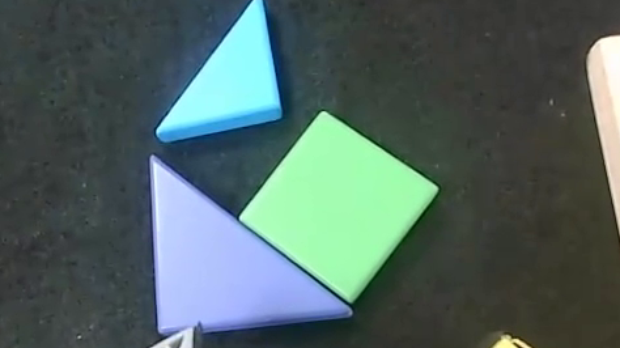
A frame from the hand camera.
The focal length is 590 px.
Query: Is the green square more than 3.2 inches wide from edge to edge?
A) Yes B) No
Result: B
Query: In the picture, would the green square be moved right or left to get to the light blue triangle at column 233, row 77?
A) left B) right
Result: A
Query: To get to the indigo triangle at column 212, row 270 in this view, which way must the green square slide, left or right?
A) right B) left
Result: B
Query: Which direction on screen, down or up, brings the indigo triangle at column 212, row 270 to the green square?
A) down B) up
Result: B
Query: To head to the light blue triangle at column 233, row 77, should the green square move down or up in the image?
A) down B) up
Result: B
